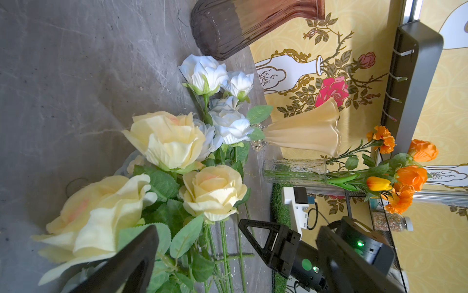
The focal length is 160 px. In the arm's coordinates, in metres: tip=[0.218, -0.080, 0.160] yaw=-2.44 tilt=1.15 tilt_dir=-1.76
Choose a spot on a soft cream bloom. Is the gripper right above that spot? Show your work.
Soft cream bloom: pixel (213, 189)
Spot straight below the gripper: (140, 212)
Gap right in the picture: about 0.060 m
Gap up in the picture: about 0.014 m
Picture right, in the arm's axes = (cos(yaw), sin(yaw)) = (cos(-2.44), sin(-2.44)) = (-0.764, -0.645)
Picture up, in the arm's axes = (-sin(yaw), cos(yaw)) = (0.645, -0.764)
Move = gap right * picture right + gap up * picture up = 0.060 * (-0.764, -0.645) + 0.014 * (0.645, -0.764) = (-0.037, -0.049) m
Target = tip + move = (0.218, -0.080) + (-0.037, -0.049) = (0.181, -0.129) m
Distance to move = sqrt((-0.037)^2 + (-0.049)^2) = 0.061 m
Lined up (within 0.02 m)? 0.061 >= 0.02, so no
